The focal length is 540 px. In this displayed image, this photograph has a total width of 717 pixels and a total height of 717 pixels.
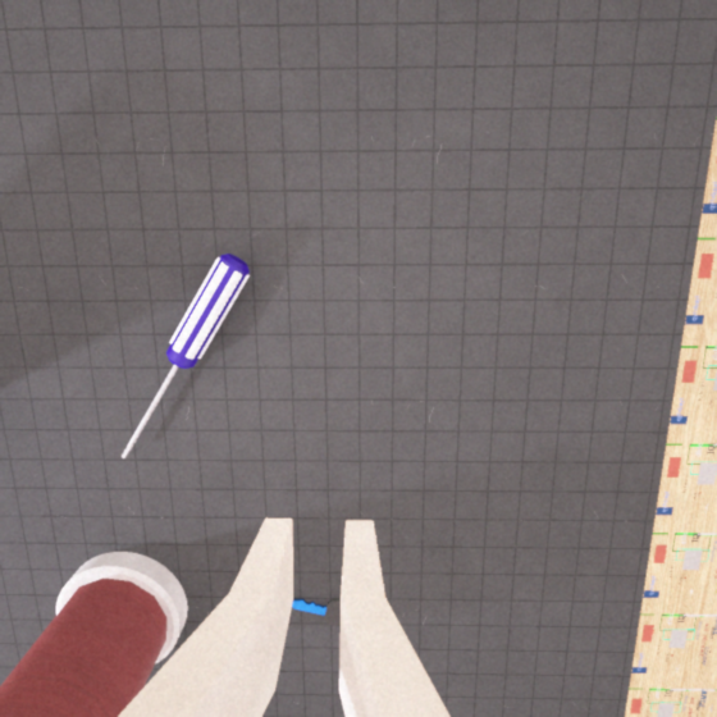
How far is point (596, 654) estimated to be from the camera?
1.339 feet

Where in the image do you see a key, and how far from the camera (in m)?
[327,610], 0.399 m

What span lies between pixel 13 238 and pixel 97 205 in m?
0.06

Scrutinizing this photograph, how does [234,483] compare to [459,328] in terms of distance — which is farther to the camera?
[234,483]

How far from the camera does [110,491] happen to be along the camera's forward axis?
38.2 centimetres

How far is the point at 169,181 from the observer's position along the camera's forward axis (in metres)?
0.33

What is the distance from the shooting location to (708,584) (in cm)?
120.4

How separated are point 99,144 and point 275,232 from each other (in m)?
0.12

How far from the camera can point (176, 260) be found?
0.34m

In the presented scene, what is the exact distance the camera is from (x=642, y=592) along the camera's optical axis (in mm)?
393

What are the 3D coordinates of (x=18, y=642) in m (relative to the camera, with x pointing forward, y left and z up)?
(0.418, 0.264, -0.221)

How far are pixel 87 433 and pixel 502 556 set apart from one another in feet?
1.00

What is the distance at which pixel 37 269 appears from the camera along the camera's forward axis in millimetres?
343

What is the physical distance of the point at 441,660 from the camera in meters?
0.41

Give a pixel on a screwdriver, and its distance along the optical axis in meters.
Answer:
(201,323), 0.329 meters

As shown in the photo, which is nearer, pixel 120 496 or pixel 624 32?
pixel 624 32

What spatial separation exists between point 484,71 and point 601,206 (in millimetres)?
106

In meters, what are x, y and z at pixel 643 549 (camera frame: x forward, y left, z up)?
(0.384, -0.204, -0.137)
